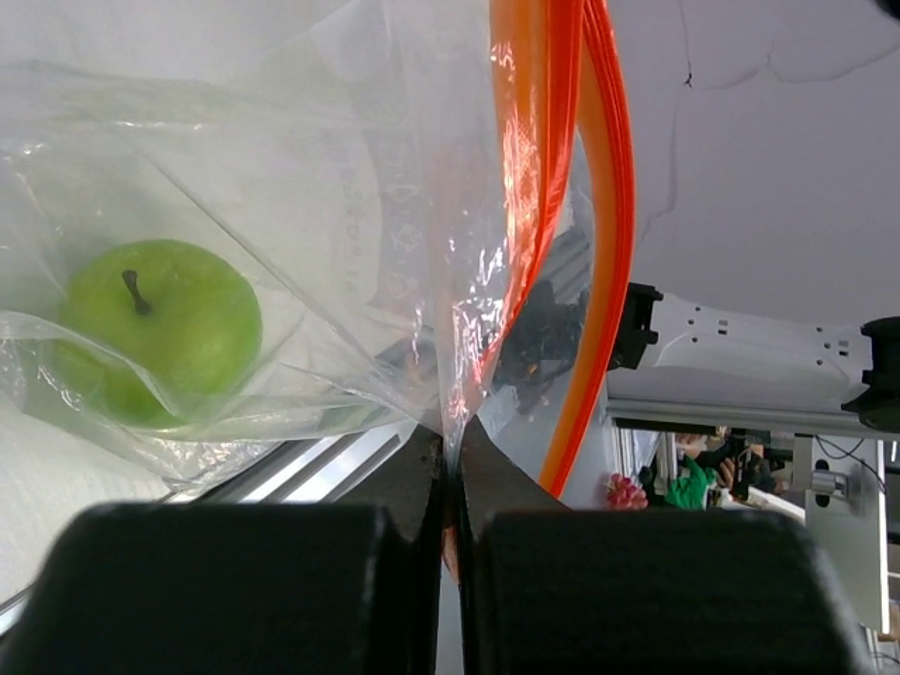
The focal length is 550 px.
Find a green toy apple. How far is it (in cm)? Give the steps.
Position in the image: (163, 303)
Edges: (116, 418), (197, 247)
Span in pixels = sqrt((197 - 116)^2 + (418 - 247)^2) = 189 px
Real span: about 8.7 cm
Depth = focal length * real span / span in pixels = 550 * 8.7 / 189 = 25.3 cm
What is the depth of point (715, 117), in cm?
70.6
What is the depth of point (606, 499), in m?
0.917
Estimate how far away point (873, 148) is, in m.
0.639
